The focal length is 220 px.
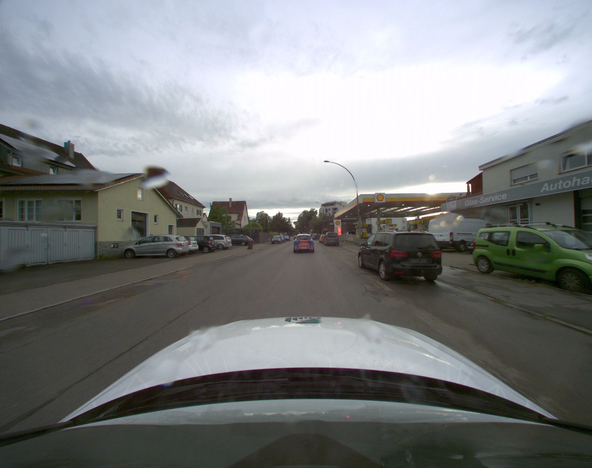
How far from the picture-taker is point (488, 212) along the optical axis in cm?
1979

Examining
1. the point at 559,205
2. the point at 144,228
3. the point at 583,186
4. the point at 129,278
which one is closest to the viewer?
the point at 129,278

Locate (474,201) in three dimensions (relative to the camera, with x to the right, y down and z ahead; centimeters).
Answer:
(1565, -280, 1989)

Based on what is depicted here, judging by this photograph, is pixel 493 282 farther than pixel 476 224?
No

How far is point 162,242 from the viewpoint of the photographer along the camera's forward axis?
49.5 feet

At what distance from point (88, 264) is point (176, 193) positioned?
2960 cm

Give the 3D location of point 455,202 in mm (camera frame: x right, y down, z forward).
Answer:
(15669, -2965, 22272)

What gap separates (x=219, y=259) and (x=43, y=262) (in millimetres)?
8671

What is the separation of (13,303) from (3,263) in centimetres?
742

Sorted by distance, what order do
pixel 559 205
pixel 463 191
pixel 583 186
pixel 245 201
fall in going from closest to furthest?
1. pixel 583 186
2. pixel 559 205
3. pixel 463 191
4. pixel 245 201

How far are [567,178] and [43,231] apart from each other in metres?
29.0

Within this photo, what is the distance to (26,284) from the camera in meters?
7.51

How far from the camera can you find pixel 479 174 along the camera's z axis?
20.8 m

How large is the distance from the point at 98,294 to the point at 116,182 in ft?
41.4

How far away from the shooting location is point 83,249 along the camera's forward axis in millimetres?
13390

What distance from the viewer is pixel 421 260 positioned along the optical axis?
21.9 feet

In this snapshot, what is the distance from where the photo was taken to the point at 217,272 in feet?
32.9

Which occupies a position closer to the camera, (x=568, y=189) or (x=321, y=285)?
(x=321, y=285)

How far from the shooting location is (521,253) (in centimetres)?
671

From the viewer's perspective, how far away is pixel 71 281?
26.1 ft

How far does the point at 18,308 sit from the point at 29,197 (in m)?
14.7

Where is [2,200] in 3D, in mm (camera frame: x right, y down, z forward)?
(-19310, -2030, 14353)

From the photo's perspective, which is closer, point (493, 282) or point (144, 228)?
point (493, 282)
